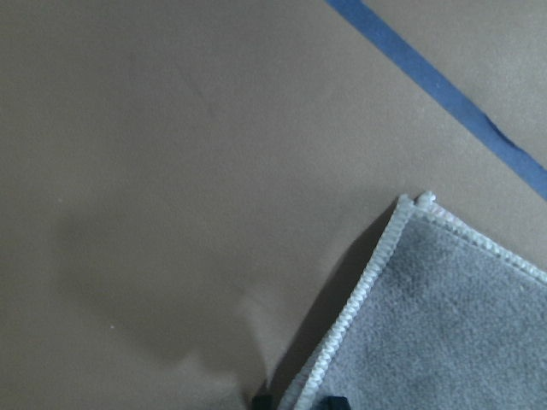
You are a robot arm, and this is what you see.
(1) For this image, determine the depth of the surface at (430, 31). (Unit: cm)
Solution: Approximately 16.1 cm.
(2) From where this photo was taken, how far away is the surface at (453, 279)? (Unit: cm)
Solution: Depth: 15.8 cm.
(3) Let me know the depth of the surface at (285, 379). (Unit: cm)
Solution: About 16.1 cm.
(4) Please report the distance between the lens and the surface at (279, 324). (Unit: cm)
Solution: Its depth is about 16.0 cm.
(5) What's the z-distance of the surface at (60, 298) from the camera? (Unit: cm)
Solution: Maybe 14.9 cm.
